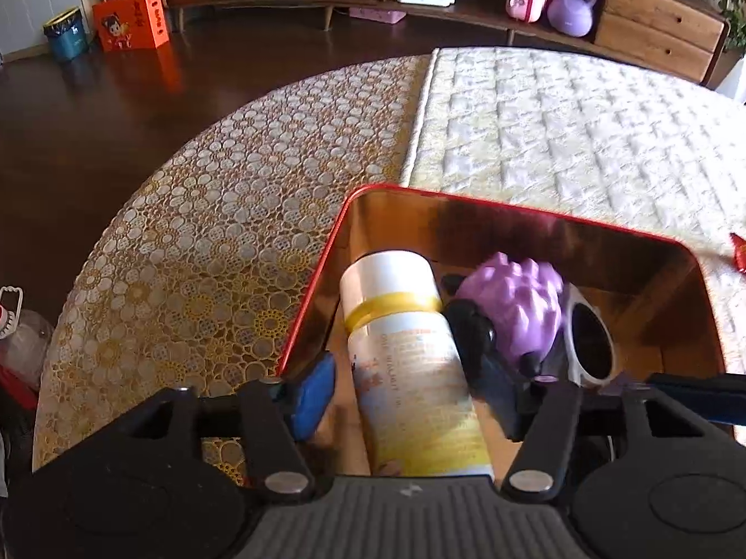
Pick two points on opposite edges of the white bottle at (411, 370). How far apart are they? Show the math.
Actual span ≈ 3.6 cm
Edges: (354, 385), (459, 359)
Apparent span = √((459 - 354)² + (385 - 359)²) = 108 px
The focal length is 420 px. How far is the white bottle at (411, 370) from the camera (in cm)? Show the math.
Distance from the camera = focal length × actual span / apparent span = 420 × 3.6 / 108 = 14.0 cm
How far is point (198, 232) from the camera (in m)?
0.259
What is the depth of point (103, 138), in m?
1.146
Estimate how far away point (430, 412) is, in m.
0.116
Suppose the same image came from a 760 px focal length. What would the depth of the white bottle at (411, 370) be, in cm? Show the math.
Distance from the camera = focal length × actual span / apparent span = 760 × 3.6 / 108 = 25.3 cm
